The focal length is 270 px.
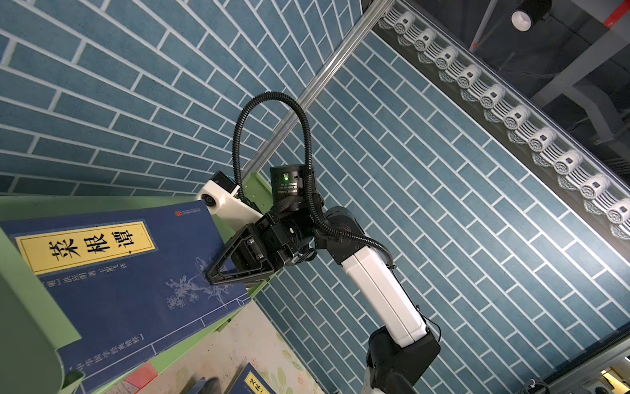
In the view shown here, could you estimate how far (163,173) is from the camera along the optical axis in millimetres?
676

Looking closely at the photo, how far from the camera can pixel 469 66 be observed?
0.79 meters

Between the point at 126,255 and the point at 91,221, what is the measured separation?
0.04 m

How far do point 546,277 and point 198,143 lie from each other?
95.8cm

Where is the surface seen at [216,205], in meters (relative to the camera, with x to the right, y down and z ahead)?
(-0.122, 0.011, 0.327)

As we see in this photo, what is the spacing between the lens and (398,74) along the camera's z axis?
2.752 ft

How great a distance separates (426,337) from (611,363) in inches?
25.06

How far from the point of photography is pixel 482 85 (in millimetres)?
771

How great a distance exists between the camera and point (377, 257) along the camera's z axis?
0.37 m

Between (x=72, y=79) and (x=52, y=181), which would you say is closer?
(x=72, y=79)

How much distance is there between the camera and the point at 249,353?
0.69 metres

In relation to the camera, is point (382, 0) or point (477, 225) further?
point (382, 0)

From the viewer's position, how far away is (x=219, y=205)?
1.066ft

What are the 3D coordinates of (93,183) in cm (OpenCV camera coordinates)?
(-46.3, -2.5, 54.8)

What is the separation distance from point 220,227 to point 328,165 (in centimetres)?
57.6

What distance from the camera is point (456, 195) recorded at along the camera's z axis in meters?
0.77

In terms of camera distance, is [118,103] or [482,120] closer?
[118,103]

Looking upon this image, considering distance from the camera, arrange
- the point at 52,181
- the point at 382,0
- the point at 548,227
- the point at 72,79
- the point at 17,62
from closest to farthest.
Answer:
1. the point at 17,62
2. the point at 72,79
3. the point at 52,181
4. the point at 548,227
5. the point at 382,0

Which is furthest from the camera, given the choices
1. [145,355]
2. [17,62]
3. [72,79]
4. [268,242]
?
[72,79]

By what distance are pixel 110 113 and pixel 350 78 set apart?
649 mm

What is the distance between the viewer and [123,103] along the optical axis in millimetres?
495

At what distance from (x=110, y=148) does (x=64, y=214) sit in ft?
1.01

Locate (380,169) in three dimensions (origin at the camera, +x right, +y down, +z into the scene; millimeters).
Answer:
(196, -72, 840)
